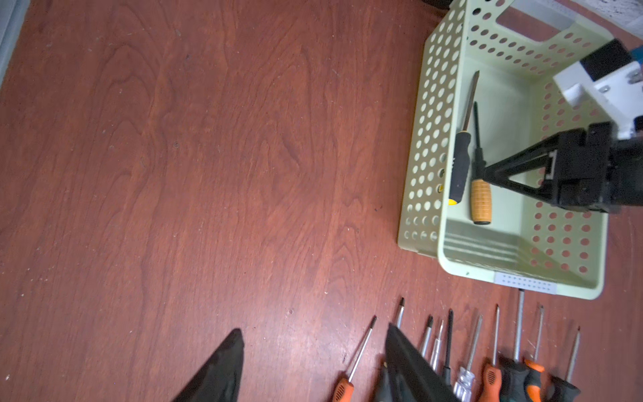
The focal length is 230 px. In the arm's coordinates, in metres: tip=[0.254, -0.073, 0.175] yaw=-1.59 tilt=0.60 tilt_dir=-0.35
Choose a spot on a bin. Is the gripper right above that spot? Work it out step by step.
Bin: at (428, 139)
Where the gripper would land: (285, 265)
Error right in the picture ≈ 0.160 m
Error up in the picture ≈ 0.135 m
Picture right, in the arm's axes = (cos(yaw), sin(yaw)) = (cos(-1.59), sin(-1.59)) = (-0.019, -1.000)
Picture up, in the arm's axes = (-sin(yaw), cos(yaw)) = (1.000, -0.019)
Move = error right × picture right + error up × picture up = 0.160 × (-0.019, -1.000) + 0.135 × (1.000, -0.019) = (0.132, -0.163) m
New position = tip + move = (0.254, -0.073) + (0.132, -0.163) = (0.386, -0.236) m
Distance to move = √(0.132² + (-0.163)²) = 0.210 m
Lined up (within 0.02 m)? 0.210 ≥ 0.02, so no
